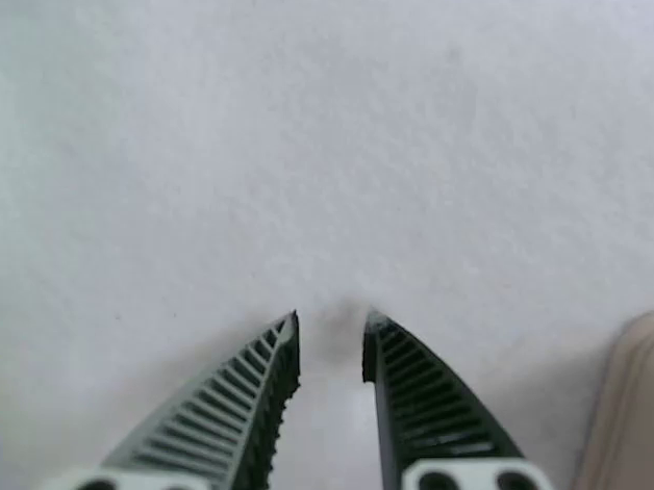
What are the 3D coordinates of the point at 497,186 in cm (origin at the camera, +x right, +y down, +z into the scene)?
(4.6, -1.6, 12.9)

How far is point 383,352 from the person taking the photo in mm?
116

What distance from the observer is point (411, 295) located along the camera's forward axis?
0.13 metres

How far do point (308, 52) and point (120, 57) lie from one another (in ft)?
0.17

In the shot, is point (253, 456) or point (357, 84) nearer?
point (253, 456)

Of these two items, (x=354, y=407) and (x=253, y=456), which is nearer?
(x=253, y=456)

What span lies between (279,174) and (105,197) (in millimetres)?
49

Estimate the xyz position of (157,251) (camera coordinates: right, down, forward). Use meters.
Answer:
(-0.048, 0.002, 0.133)

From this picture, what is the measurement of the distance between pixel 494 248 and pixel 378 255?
0.03 meters

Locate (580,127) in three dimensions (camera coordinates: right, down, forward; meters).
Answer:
(0.067, -0.031, 0.127)

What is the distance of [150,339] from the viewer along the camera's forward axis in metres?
0.14

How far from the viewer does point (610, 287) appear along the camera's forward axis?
0.13 m

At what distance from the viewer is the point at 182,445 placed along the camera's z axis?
3.39 inches

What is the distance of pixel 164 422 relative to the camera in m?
0.09

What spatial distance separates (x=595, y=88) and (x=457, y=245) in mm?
54

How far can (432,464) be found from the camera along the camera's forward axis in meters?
0.08

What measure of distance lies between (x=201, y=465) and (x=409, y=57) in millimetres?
107

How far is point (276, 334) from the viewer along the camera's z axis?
0.12 meters

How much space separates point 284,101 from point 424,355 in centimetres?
7.5

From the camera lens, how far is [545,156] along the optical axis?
12.8cm
